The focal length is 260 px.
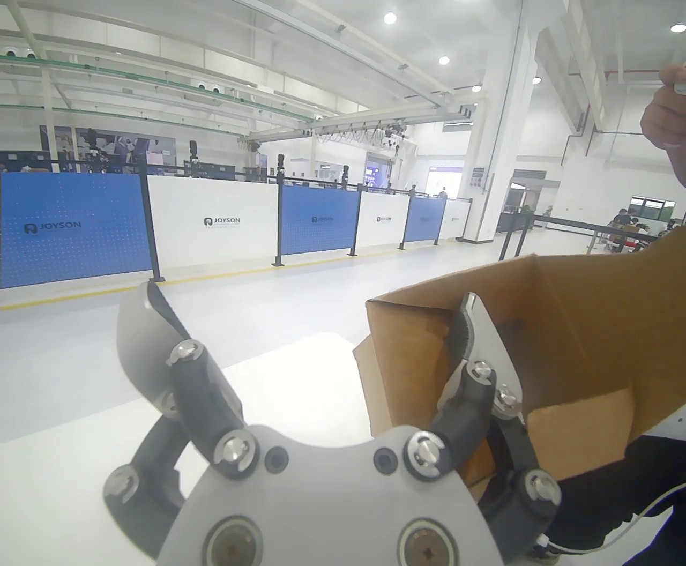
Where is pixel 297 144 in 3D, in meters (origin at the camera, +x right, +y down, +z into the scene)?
(-0.910, -3.453, 6.353)

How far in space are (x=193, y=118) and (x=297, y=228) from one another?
4.338 metres

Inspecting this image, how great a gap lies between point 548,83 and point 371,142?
13.506 feet

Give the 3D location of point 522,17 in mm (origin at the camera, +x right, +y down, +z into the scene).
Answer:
(3430, -4797, 4069)

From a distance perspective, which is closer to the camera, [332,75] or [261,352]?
[261,352]

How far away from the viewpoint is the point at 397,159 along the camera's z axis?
664.1 cm

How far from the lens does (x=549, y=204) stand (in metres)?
6.275

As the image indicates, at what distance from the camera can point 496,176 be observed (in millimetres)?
5231

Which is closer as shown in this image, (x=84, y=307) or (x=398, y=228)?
(x=84, y=307)

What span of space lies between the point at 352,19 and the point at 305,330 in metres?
5.515

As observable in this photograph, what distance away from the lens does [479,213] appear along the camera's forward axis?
221.64 inches

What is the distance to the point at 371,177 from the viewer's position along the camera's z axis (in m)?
6.617

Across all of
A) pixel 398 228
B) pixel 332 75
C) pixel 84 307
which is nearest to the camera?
pixel 84 307

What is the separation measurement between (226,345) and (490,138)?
6212 millimetres

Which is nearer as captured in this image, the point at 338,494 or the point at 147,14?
the point at 338,494

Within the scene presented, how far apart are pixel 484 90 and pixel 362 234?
3988 mm

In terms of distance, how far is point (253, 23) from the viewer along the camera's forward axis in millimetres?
4092

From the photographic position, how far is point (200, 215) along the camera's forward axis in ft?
9.367

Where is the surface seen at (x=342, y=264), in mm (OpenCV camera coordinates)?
(135, -281, 3952)

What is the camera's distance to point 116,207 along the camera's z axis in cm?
236.9

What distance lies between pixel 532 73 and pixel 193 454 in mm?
7310

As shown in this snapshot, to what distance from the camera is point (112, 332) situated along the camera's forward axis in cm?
188.7

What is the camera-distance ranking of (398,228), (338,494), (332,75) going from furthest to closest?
(332,75) → (398,228) → (338,494)
